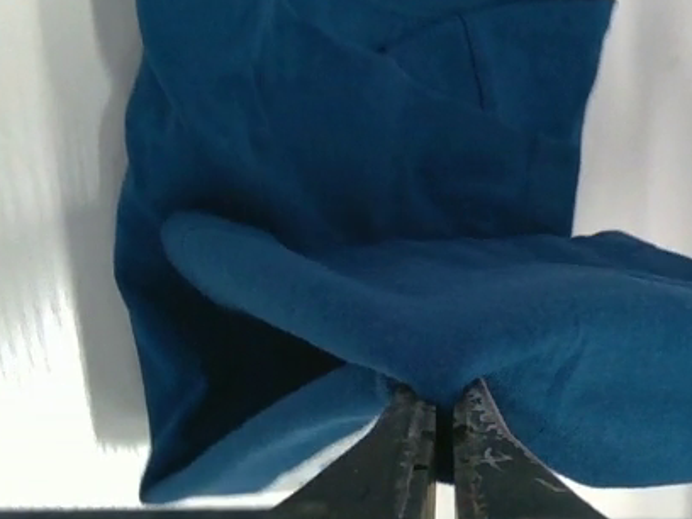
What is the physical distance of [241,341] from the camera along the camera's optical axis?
11.23 inches

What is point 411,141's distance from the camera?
328mm

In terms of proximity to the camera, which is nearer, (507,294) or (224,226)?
(507,294)

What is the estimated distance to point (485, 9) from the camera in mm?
345

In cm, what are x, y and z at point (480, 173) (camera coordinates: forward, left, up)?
(34.7, -6.5, 4.1)

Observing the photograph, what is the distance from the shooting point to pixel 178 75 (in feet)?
0.91

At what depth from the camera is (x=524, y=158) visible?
1.168 feet

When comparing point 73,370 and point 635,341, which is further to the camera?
point 73,370

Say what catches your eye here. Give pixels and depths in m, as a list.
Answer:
- cloth [545,341]: 0.150 m

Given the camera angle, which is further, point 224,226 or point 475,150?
point 475,150

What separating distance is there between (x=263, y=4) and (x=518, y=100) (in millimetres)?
136

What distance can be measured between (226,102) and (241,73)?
13 millimetres

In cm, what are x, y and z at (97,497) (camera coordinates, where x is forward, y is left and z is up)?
(28.5, 9.2, -9.0)

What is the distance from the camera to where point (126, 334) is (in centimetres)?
28.5

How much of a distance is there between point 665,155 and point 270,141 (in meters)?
0.26

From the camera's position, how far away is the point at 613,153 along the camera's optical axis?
406 mm

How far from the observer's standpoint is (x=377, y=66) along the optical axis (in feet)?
1.03

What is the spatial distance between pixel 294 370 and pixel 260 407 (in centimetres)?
1.9
